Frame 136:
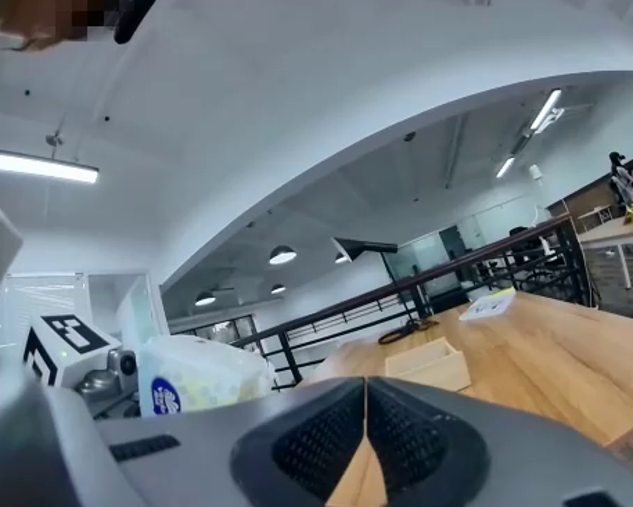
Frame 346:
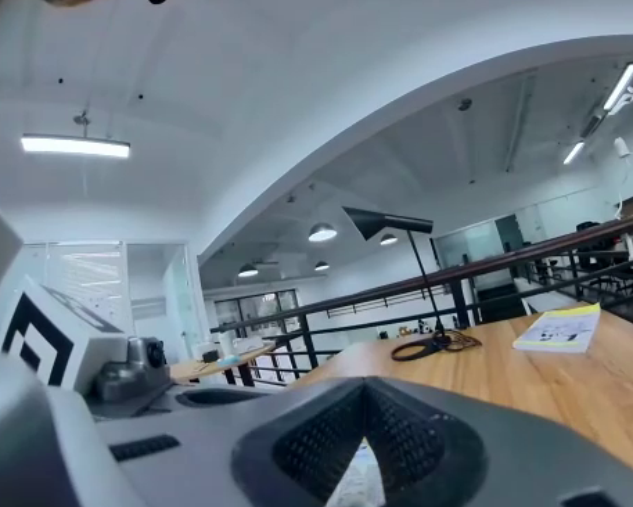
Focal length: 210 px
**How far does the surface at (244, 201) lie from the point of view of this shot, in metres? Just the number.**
2.31

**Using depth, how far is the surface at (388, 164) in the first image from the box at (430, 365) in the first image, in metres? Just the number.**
4.95

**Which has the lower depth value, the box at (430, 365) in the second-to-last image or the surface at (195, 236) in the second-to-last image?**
box at (430, 365) in the second-to-last image

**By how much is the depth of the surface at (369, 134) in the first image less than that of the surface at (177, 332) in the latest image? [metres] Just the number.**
1.89

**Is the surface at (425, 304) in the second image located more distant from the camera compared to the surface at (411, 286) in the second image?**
Yes

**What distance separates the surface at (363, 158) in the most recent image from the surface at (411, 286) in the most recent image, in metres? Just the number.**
3.70

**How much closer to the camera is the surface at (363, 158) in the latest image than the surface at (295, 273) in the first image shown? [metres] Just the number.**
2.75

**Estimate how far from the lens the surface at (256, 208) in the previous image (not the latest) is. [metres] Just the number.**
2.09

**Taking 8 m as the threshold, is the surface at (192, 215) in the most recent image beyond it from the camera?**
No

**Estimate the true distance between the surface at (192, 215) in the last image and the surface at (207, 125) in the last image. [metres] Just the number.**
1.44

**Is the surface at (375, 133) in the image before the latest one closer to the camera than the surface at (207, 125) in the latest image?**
Yes

